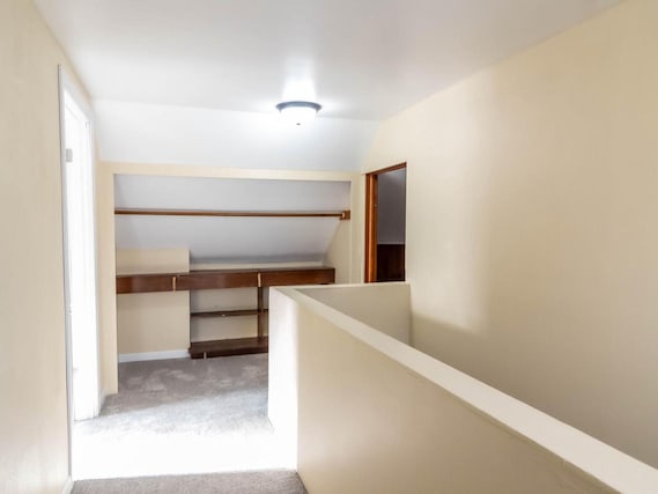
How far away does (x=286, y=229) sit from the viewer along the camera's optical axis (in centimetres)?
462

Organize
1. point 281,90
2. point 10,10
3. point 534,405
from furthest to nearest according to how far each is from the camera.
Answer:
point 281,90
point 534,405
point 10,10

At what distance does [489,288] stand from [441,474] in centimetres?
157

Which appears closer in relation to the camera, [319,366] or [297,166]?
[319,366]

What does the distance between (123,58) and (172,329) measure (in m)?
2.88

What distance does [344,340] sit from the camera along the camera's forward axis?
1.68 meters

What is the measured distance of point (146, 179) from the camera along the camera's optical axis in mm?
3697

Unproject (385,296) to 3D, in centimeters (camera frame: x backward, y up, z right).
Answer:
(-319, -36, 41)

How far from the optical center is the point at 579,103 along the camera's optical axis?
188 cm

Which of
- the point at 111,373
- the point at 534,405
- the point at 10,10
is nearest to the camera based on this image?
the point at 10,10

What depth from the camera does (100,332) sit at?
3.28 meters

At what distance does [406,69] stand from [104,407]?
3.05 metres

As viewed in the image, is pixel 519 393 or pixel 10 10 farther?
pixel 519 393

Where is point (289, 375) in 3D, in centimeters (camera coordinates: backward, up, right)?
(-248, -72, -22)

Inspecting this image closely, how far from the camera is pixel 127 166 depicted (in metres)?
3.49

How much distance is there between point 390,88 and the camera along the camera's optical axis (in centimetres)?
278

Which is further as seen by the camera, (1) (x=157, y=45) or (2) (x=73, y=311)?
(2) (x=73, y=311)

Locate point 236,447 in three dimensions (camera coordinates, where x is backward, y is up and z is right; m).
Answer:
(-2.61, -1.18, -0.55)

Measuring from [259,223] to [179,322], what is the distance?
1.29 metres

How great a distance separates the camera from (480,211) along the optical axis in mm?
2526

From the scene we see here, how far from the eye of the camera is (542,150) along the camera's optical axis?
82.1 inches

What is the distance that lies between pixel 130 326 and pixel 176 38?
3125mm

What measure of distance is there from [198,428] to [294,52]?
2343mm
